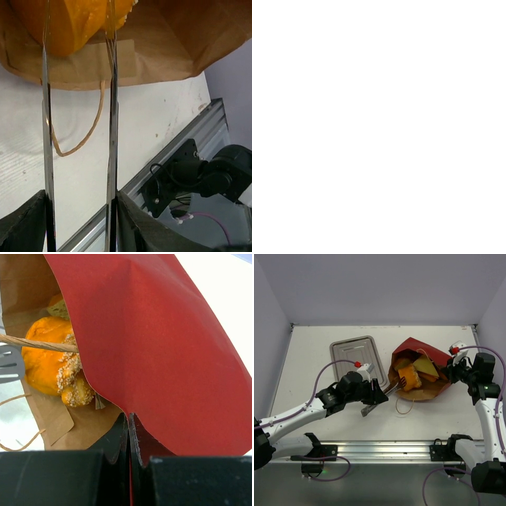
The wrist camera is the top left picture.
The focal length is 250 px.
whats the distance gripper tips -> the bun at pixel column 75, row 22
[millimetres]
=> 151 millimetres.
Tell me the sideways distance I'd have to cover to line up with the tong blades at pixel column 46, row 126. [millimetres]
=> Left 55 millimetres.
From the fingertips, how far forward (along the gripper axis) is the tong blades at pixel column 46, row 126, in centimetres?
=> 14.7 centimetres.
